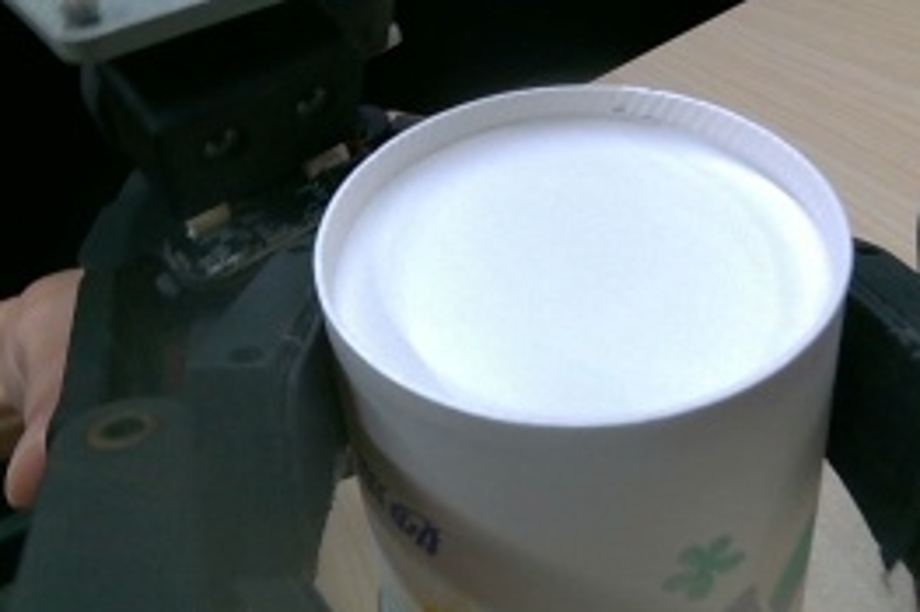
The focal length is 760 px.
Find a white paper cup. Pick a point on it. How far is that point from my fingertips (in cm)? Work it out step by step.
Where the fingertips would meet: pixel (565, 277), depth ~ 11.2 cm
White paper cup: pixel (585, 243), depth ~ 7.5 cm
Forward = object depth - fingertip depth = 7.5 - 11.2 = -3.7 cm
Right of the fingertips ~ -0.1 cm
Down from the fingertips ~ -0.6 cm
Distance = sqrt(forward**2 + right**2 + down**2) = sqrt((-3.7)**2 + (-0.1)**2 + (-0.6)**2) = 3.7 cm
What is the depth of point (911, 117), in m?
0.358
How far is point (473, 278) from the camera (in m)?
0.073
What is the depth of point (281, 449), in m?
0.065
